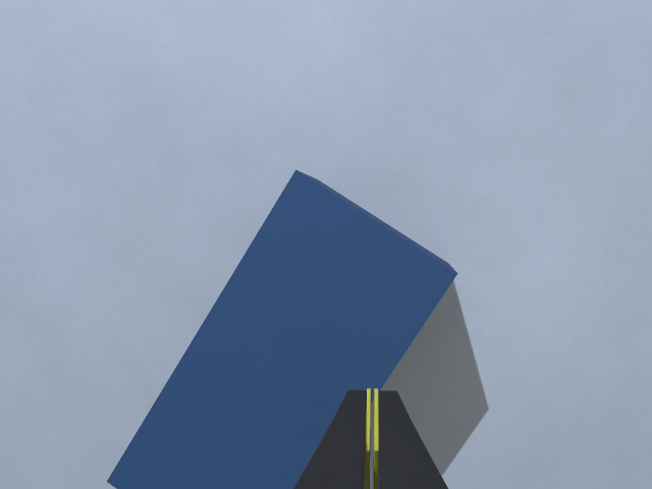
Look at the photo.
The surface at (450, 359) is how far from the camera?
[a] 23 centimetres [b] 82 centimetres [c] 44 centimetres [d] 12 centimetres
d
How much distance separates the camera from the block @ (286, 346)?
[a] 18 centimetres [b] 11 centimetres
b
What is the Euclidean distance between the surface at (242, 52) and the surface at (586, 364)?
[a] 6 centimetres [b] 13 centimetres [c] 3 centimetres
b
